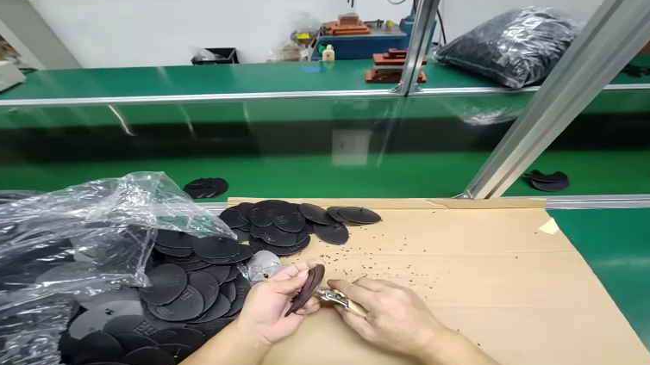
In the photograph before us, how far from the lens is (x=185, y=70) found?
7.384ft

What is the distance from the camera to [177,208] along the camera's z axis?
1.297ft

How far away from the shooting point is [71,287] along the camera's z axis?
0.822ft

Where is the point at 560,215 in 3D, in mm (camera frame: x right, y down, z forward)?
(401, 76, 463)

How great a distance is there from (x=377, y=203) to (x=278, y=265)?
0.737ft

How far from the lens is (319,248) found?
40.5 cm

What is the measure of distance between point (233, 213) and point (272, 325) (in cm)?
25.9

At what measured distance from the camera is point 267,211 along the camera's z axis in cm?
44.7

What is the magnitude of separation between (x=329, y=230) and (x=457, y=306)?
0.231 meters

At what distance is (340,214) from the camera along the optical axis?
45.9 centimetres

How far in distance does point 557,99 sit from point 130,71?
109.25 inches

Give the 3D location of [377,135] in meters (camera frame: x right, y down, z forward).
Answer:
(0.274, -0.309, 1.540)

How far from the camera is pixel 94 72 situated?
2258mm

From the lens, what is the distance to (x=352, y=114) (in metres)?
1.833

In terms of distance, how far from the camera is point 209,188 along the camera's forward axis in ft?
1.768

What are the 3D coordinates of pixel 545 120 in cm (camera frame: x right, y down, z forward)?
(25.3, -9.0, 34.6)
